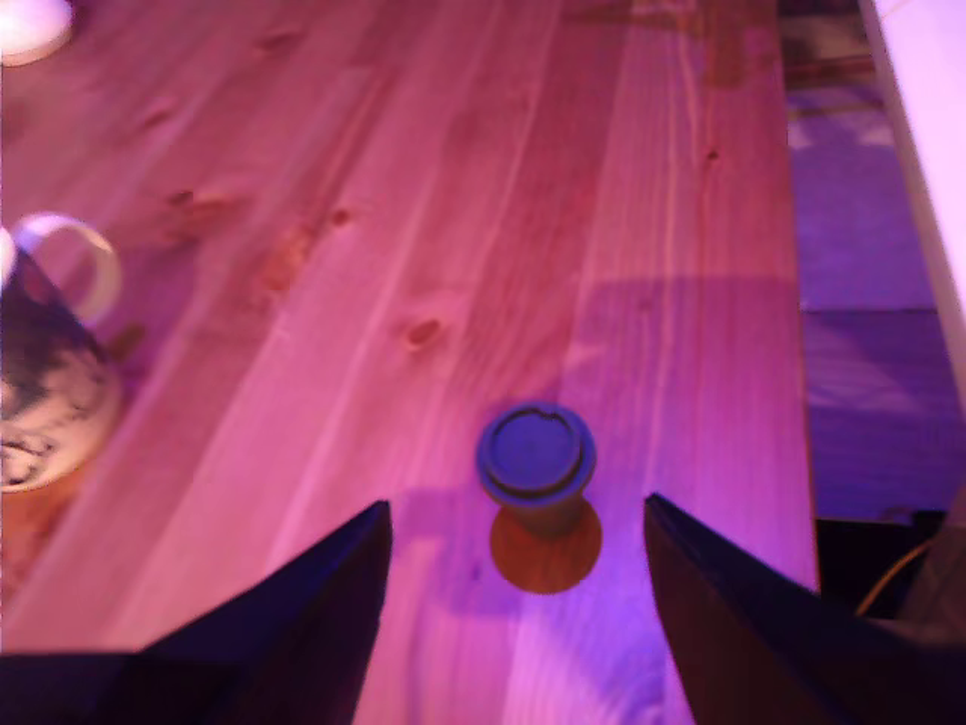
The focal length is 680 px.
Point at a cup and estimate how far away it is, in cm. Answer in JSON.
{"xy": [62, 396], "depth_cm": 26.7}
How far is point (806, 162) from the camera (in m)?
1.466
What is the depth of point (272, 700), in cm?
7.9
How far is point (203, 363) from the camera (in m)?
0.309
